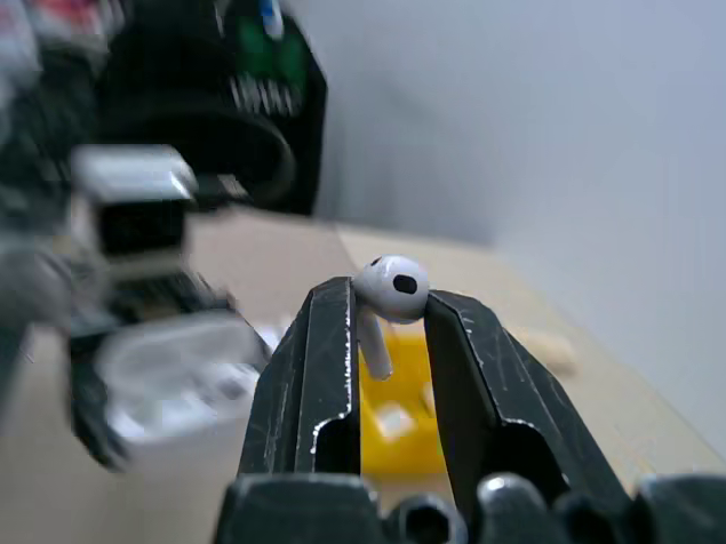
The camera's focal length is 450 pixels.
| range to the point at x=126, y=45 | 0.867 meters |
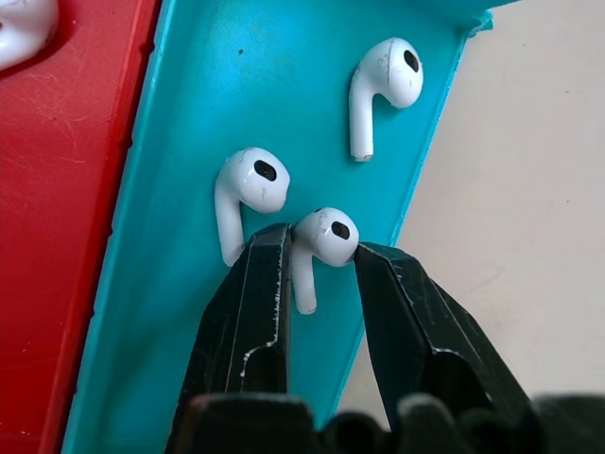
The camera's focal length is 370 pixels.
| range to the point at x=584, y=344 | 0.139 meters |
